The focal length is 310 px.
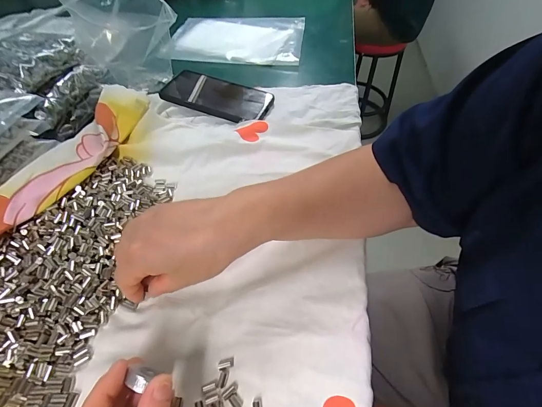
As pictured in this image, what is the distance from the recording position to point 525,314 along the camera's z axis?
0.200 meters

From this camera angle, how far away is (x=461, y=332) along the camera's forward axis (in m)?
0.255

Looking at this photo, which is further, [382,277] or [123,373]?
[382,277]

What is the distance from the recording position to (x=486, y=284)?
0.735 ft

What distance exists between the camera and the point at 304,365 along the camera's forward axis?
24.6 centimetres

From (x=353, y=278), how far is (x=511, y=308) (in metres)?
0.118

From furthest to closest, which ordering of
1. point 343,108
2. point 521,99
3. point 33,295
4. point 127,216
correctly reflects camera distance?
point 343,108, point 127,216, point 33,295, point 521,99

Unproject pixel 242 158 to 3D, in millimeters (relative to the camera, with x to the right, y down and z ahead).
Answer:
(-36, -57, 392)

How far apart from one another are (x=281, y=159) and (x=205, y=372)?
25.2 centimetres

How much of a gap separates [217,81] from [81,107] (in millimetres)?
198

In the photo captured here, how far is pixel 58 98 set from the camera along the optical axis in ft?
1.305

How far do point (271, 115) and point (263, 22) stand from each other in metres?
0.310

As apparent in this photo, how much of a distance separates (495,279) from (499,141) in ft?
0.310

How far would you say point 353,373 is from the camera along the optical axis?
9.53 inches

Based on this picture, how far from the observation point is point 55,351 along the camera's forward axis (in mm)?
243

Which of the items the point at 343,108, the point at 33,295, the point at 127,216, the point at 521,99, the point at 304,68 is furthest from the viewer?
the point at 304,68

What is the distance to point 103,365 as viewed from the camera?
0.246m

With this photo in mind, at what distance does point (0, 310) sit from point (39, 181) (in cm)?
13.2

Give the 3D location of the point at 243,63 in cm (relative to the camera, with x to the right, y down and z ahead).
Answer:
(-5.0, -25.2, 56.2)

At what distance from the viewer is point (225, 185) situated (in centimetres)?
36.9

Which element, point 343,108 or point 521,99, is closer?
point 521,99

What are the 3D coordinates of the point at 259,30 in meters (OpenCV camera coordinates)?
(-0.022, -0.351, 0.634)

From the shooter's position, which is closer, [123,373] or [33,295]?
[123,373]
